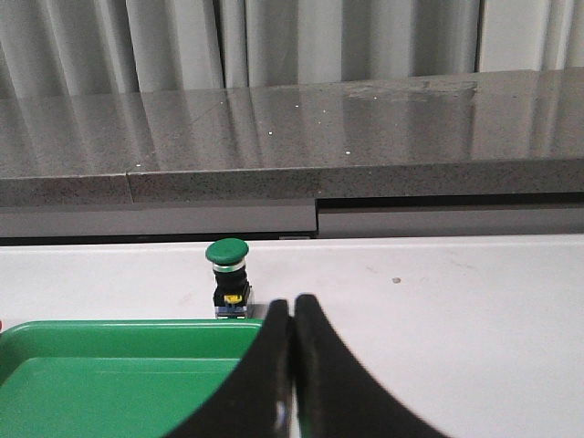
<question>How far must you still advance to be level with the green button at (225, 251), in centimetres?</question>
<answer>25.9 cm</answer>
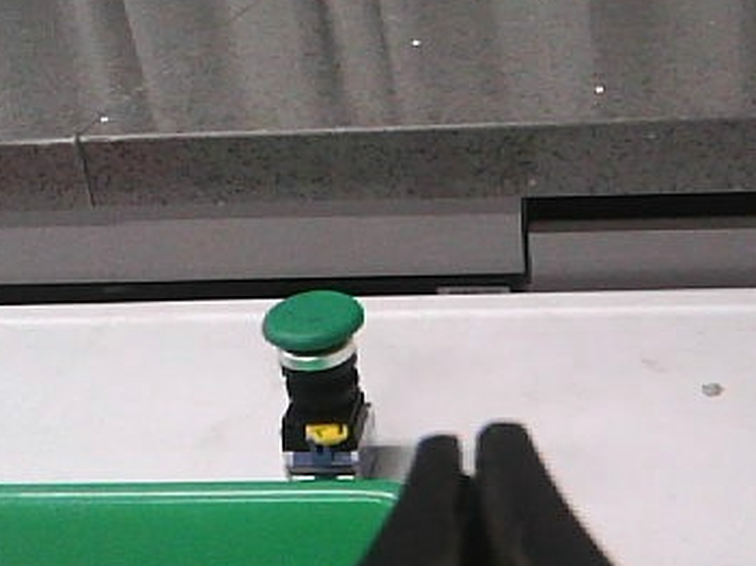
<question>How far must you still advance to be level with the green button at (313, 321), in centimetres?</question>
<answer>26.0 cm</answer>
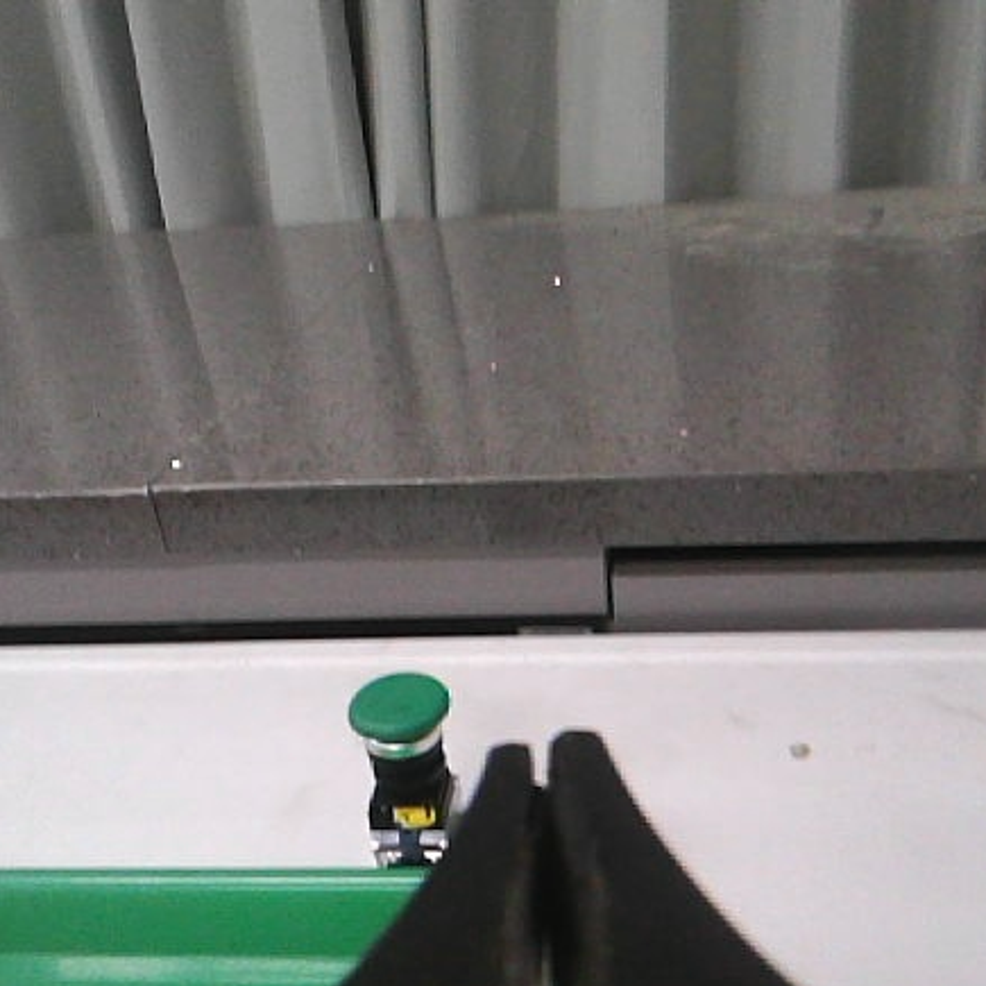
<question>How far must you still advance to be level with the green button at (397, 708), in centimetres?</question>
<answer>26.4 cm</answer>
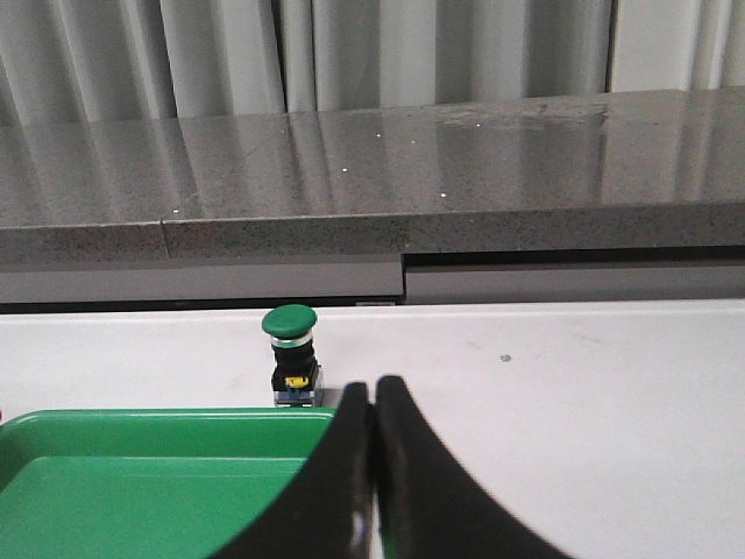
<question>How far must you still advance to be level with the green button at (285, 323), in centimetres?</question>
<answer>25.7 cm</answer>
